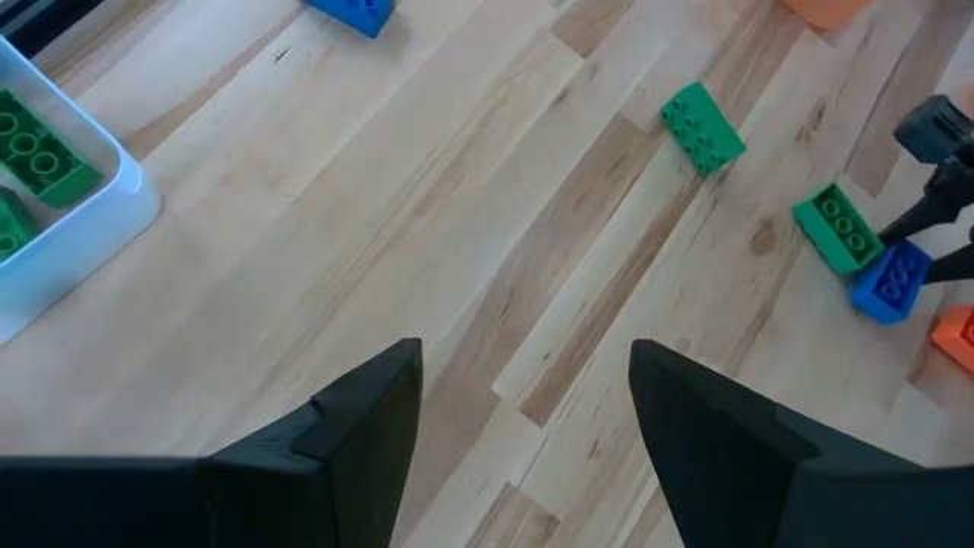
### In the real world, how long is the green block at [691, 114], in millimeters? Return JSON.
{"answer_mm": 62}

### In the real world, how long is the blue block at [884, 289], in millimeters? Return JSON.
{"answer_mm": 66}

### How wide is the blue block at [884, 289] where the fingers would close on it, in millimeters? Return JSON.
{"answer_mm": 41}

